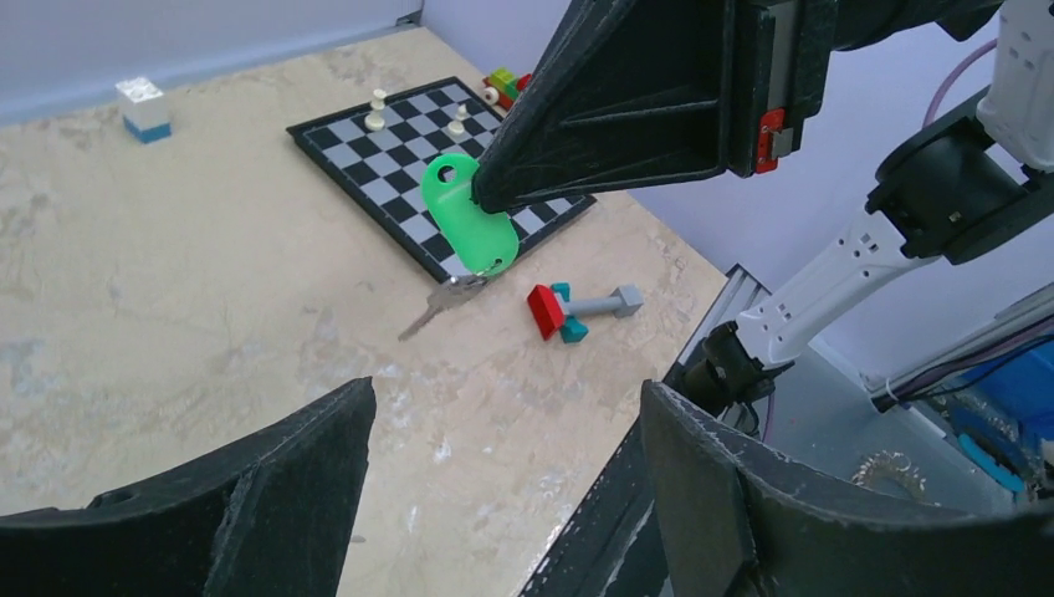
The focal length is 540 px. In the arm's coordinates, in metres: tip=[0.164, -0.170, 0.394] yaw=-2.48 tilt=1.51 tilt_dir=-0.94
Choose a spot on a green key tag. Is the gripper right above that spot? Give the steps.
Green key tag: at (477, 230)
Going straight down, the gripper lands: below the image
Gap right in the image ≈ -0.012 m
Gap up in the image ≈ 0.059 m
Image right, in the arm's axes = (cos(yaw), sin(yaw)) = (cos(-2.48), sin(-2.48)) = (-0.789, -0.614)
Image up, in the arm's axes = (-sin(yaw), cos(yaw)) = (0.614, -0.789)
Move = gap right × image right + gap up × image up = -0.012 × (-0.789, -0.614) + 0.059 × (0.614, -0.789) = (0.046, -0.039) m
Target = tip + move = (0.164, -0.170) + (0.046, -0.039) = (0.210, -0.209) m
Length of the move = √(0.046² + (-0.039)²) = 0.060 m
Lined up (within 0.02 m)? 0.060 ≥ 0.02, so no
